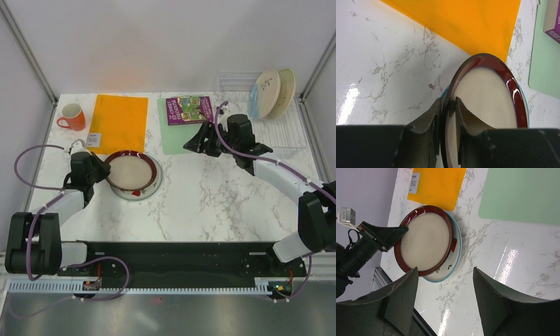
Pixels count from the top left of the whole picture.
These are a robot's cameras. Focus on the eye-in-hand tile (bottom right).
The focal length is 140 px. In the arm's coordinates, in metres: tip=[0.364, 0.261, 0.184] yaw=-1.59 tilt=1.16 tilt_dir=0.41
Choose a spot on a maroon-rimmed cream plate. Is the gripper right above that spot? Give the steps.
Maroon-rimmed cream plate: at (425, 241)
Going straight down, the gripper lands at: (504, 269)
Gap right in the image ≈ -0.202 m
Gap up in the image ≈ 0.079 m
Image right, in the arm's axes = (cos(yaw), sin(yaw)) = (cos(-1.59), sin(-1.59)) = (-0.019, -1.000)
Image up, in the arm's axes = (-sin(yaw), cos(yaw)) = (1.000, -0.019)
Move = gap right * image right + gap up * image up = -0.202 * (-0.019, -1.000) + 0.079 * (1.000, -0.019) = (0.083, 0.200) m
Target = tip + move = (0.364, 0.261) + (0.083, 0.200) = (0.447, 0.461) m
Length of the move = sqrt(0.083^2 + 0.200^2) = 0.217 m
Lined up (within 0.02 m)? 0.217 >= 0.02, so no
